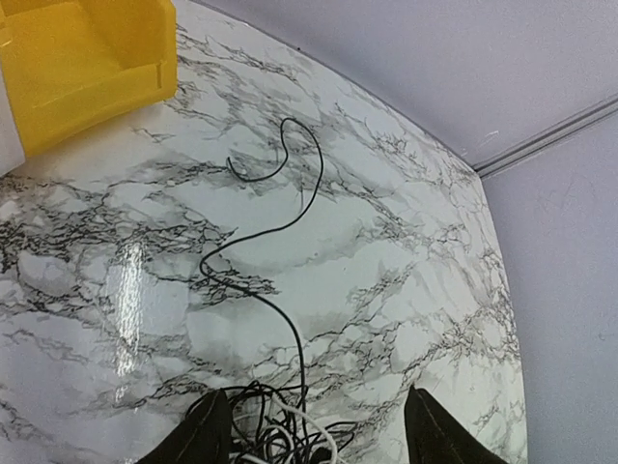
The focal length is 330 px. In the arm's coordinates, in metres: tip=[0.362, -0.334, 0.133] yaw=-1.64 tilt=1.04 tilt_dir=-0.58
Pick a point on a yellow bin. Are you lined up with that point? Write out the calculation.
Yellow bin: pixel (84, 62)
Where the gripper would land, going straight down: (193, 388)
Gap right in the picture ≈ -0.139 m
Gap up in the picture ≈ 0.221 m
Picture right, in the arm's axes = (cos(yaw), sin(yaw)) = (cos(-1.64), sin(-1.64)) = (-0.069, -0.998)
Picture up, in the arm's axes = (-sin(yaw), cos(yaw)) = (0.998, -0.069)
Move = gap right * picture right + gap up * picture up = -0.139 * (-0.069, -0.998) + 0.221 * (0.998, -0.069) = (0.230, 0.123) m
Goal = tip + move = (0.362, -0.334) + (0.230, 0.123) = (0.592, -0.211) m
Distance to move = sqrt(0.230^2 + 0.123^2) = 0.261 m
Lined up (within 0.02 m)? 0.261 >= 0.02, so no
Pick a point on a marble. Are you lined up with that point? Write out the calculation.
Marble: pixel (389, 279)
Where the gripper would land, going straight down: (193, 388)
Gap right in the picture ≈ 0.198 m
Gap up in the picture ≈ 0.109 m
Picture right, in the arm's axes = (cos(yaw), sin(yaw)) = (cos(-1.64), sin(-1.64)) = (-0.069, -0.998)
Picture up, in the arm's axes = (-sin(yaw), cos(yaw)) = (0.998, -0.069)
Move = gap right * picture right + gap up * picture up = 0.198 * (-0.069, -0.998) + 0.109 * (0.998, -0.069) = (0.095, -0.205) m
Goal = tip + move = (0.362, -0.334) + (0.095, -0.205) = (0.457, -0.539) m
Distance to move = sqrt(0.095^2 + (-0.205)^2) = 0.226 m
Lined up (within 0.02 m)? 0.226 >= 0.02, so no
